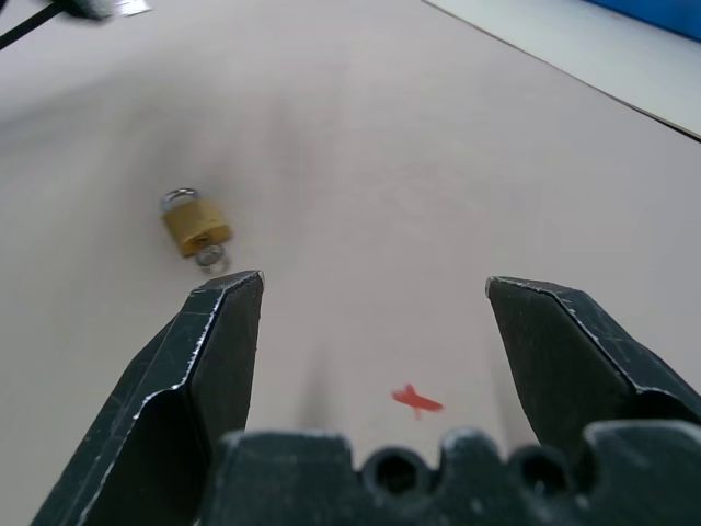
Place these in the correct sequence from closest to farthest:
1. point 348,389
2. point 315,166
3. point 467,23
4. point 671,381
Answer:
point 671,381 < point 348,389 < point 315,166 < point 467,23

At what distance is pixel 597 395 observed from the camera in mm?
64

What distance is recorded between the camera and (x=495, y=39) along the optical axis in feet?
1.107

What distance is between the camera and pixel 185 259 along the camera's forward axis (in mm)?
190

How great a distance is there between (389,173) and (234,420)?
17.1cm

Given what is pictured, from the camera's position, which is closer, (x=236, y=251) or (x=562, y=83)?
(x=236, y=251)

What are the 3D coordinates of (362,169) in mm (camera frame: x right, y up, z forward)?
(9, 48, 225)

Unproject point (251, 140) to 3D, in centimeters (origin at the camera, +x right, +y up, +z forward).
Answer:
(-5.3, 6.7, 24.1)

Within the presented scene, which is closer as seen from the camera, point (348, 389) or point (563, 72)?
point (348, 389)

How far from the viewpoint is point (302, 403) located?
0.472 feet

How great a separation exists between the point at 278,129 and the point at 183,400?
21.3 centimetres

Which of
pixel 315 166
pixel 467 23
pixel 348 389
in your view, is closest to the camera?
pixel 348 389

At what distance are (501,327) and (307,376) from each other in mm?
76

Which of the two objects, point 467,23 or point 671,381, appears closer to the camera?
point 671,381

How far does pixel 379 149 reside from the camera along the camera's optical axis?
0.770 feet

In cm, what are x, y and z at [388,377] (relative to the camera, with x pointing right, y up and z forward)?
(1.5, -4.1, 15.1)

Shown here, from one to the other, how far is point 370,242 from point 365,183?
1.54 inches

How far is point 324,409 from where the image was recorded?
143 millimetres

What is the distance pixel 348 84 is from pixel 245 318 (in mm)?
233

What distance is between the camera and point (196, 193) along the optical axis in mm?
209

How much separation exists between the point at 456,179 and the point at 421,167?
1.9cm

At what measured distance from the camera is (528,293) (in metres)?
0.084

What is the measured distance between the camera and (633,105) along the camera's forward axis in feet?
0.860
